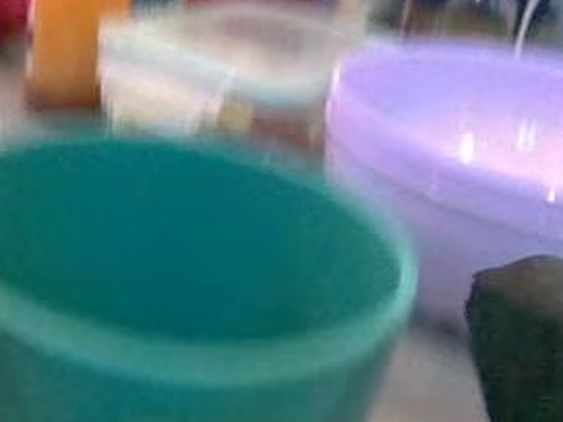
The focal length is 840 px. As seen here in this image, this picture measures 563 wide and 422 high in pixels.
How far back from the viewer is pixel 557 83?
35.8 cm

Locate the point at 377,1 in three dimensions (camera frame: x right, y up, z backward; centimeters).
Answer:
(6.3, 14.2, -58.6)

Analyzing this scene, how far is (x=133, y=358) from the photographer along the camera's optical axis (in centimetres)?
10.2

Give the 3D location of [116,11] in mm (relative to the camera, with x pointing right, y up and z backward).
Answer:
(-83, 100, -415)

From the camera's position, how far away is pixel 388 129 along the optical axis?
0.270 metres

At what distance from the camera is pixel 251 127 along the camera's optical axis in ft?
1.138

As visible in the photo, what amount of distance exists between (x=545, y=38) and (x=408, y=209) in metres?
0.294

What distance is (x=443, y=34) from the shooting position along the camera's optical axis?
0.509m

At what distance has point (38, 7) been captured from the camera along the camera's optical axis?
0.406 meters

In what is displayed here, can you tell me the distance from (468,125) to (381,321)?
246 mm

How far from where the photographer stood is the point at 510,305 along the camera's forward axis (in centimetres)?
9.0

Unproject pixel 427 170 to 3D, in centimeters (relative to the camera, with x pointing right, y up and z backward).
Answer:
(4.3, 1.2, -25.9)

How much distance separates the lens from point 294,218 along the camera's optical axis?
172 millimetres

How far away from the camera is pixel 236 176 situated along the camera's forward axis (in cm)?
17.6

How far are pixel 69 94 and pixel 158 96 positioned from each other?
92 millimetres
